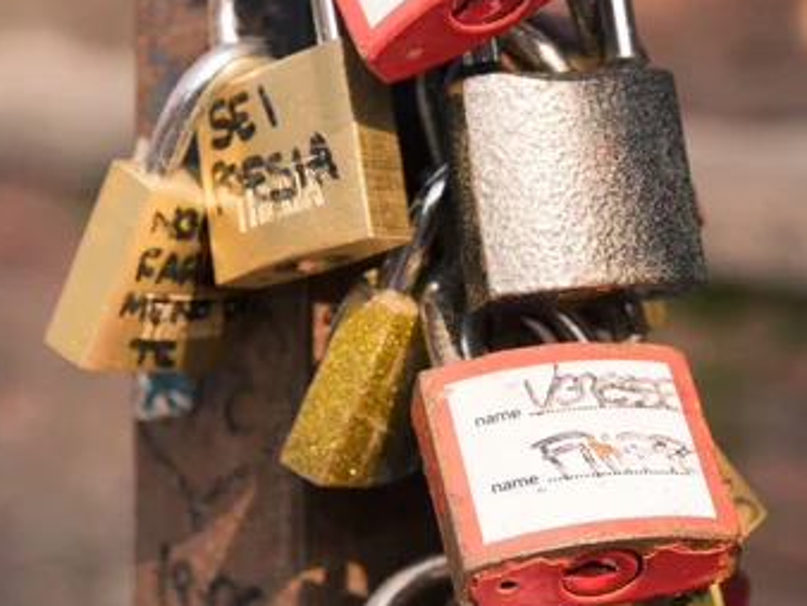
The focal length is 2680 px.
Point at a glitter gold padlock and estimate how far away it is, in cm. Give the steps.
Position in the image: (371, 373)
Edges: (330, 485), (440, 168)
Size in the image = √((440 − 330)² + (485 − 168)²) = 336 px
Actual size ≈ 5.6 cm
Distance = focal length × actual size / size in the image = 2680 × 5.6 / 336 = 44.7 cm
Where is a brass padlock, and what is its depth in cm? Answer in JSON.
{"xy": [299, 153], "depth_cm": 45.0}
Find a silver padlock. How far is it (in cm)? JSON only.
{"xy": [574, 168], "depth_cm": 44.0}
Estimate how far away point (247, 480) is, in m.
0.479
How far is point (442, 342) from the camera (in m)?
0.442
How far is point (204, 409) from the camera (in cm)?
48.7
